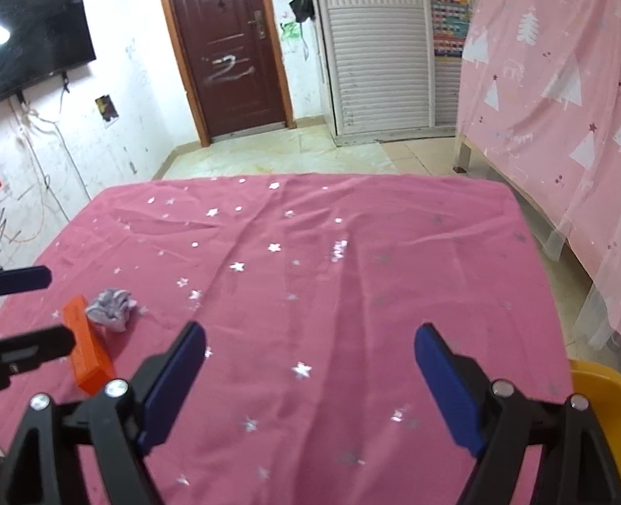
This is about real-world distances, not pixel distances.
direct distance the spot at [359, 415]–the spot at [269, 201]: 217 mm
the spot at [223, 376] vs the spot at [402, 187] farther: the spot at [402, 187]
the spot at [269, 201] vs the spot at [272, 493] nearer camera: the spot at [272, 493]
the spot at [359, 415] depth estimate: 138 mm
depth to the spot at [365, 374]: 155 mm
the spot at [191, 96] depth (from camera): 2300 mm
